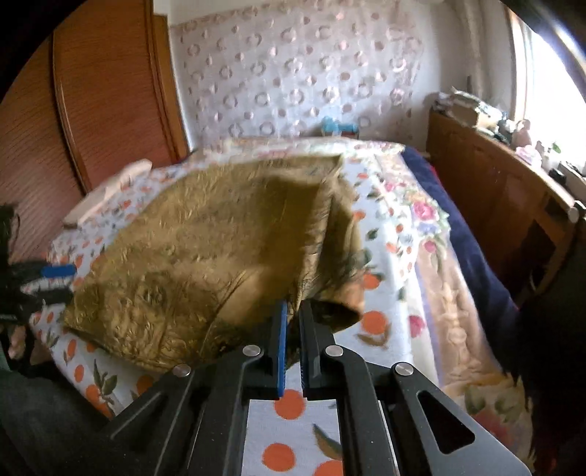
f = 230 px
(1) Say which is more distant from the camera: the spot at (x=257, y=108) or the dark blue blanket at pixel (x=472, y=241).
Solution: the spot at (x=257, y=108)
(2) Depth to the floral quilt at pixel (x=421, y=216), please. In inches, please. Roughly is fine. Spell it out.
Solution: twenty-seven inches
(3) Depth check: which is nearer the camera, the spot at (x=321, y=337) or the spot at (x=220, y=157)?
Solution: the spot at (x=321, y=337)
